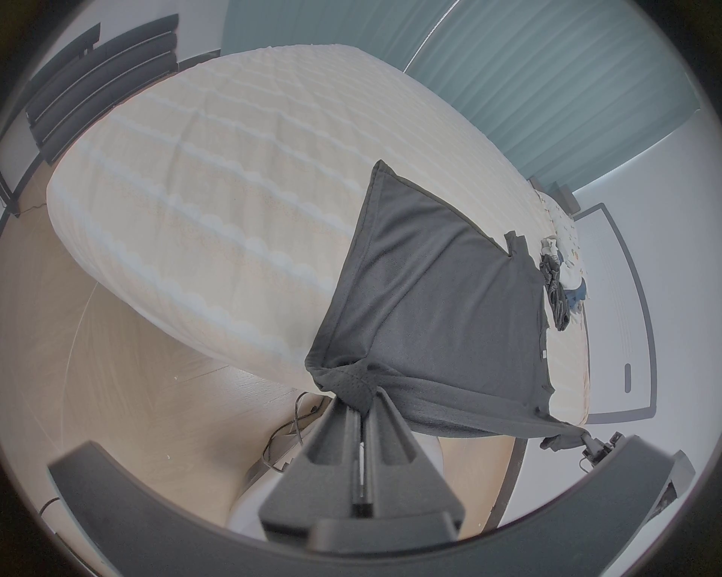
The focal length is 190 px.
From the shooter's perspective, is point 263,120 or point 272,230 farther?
point 263,120

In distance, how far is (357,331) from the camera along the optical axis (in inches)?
7.73

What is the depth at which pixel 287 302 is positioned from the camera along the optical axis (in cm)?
17.9

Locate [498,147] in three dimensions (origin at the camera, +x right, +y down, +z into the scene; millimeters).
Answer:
(1061, -1094, 1106)

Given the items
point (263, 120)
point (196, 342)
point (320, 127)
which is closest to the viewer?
point (196, 342)

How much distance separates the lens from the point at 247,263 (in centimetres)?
17.2

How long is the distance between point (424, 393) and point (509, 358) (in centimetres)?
22.9

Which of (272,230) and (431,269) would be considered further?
(431,269)

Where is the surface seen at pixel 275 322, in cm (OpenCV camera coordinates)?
(-7.9, 3.1, 17.1)

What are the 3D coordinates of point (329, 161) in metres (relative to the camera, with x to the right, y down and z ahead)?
(-0.046, -0.187, 0.254)

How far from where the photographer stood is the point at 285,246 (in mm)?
193

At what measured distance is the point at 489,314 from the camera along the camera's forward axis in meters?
0.301

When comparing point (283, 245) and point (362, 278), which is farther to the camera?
point (362, 278)

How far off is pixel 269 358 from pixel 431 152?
0.535 m

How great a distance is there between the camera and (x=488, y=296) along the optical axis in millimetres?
314

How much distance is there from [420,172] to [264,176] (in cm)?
29.2

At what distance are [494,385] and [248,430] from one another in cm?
60.8

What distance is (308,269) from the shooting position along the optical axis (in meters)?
0.197

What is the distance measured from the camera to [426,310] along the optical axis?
0.242m

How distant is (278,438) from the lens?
402 mm

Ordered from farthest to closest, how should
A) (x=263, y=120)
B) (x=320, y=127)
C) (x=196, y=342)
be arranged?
1. (x=320, y=127)
2. (x=263, y=120)
3. (x=196, y=342)

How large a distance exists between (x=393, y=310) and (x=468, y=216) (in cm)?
30.8

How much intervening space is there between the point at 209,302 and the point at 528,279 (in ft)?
2.154
